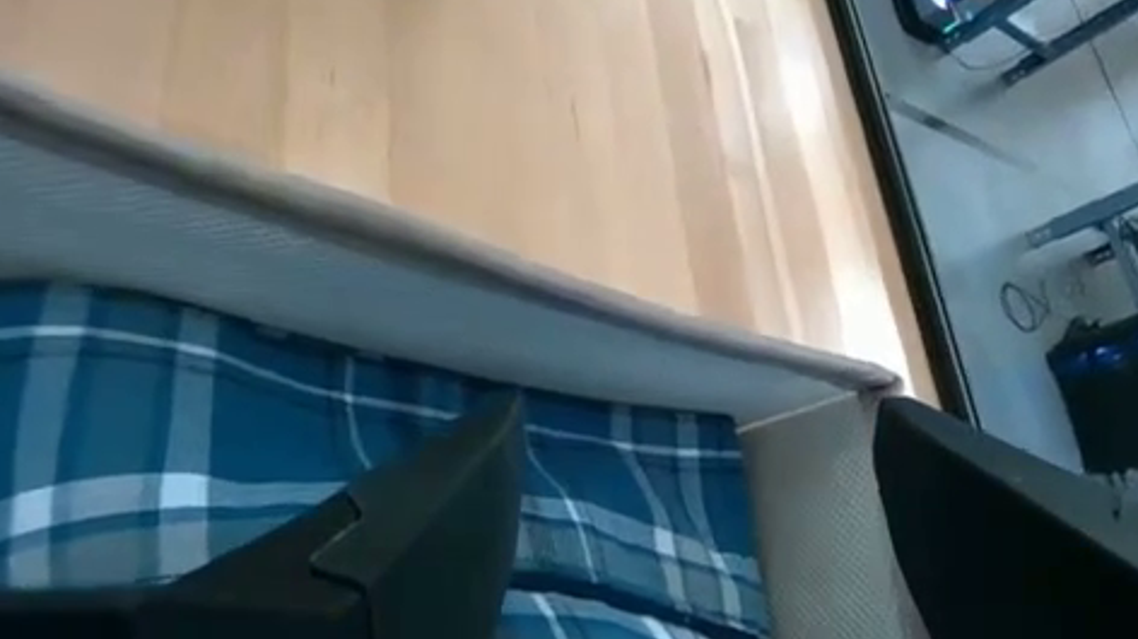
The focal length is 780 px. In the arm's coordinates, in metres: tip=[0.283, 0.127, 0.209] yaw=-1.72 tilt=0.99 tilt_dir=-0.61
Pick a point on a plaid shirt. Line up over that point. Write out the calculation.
Plaid shirt: pixel (131, 425)
Going straight down, the gripper lands at: (553, 508)
Error right in the image ≈ -0.069 m
Error up in the image ≈ 0.004 m
Image right, in the arm's axes = (cos(yaw), sin(yaw)) = (cos(-1.72), sin(-1.72)) = (-0.149, -0.989)
Image up, in the arm's axes = (-sin(yaw), cos(yaw)) = (0.989, -0.149)
Move = error right · image right + error up · image up = -0.069 · (-0.149, -0.989) + 0.004 · (0.989, -0.149) = (0.014, 0.068) m
New position = tip + move = (0.283, 0.127) + (0.014, 0.068) = (0.297, 0.195) m
Length of the move = √(0.014² + 0.068²) = 0.069 m
Lined up to begin with (within 0.02 m)? 0.069 ≥ 0.02, so no
